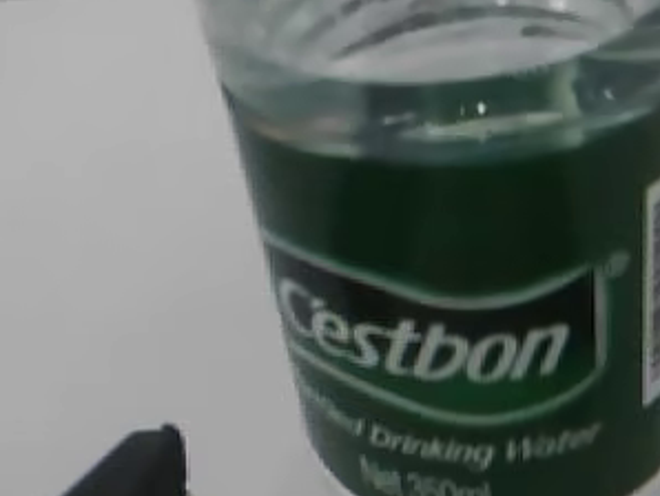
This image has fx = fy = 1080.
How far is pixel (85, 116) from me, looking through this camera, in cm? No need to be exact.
About 30 centimetres.
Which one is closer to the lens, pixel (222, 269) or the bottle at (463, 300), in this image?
The bottle at (463, 300).
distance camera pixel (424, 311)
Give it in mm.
About 116 millimetres.
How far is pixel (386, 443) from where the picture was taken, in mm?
About 131 millimetres.
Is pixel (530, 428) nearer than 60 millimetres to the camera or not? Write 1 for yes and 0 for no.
0
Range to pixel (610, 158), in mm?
About 106 millimetres.
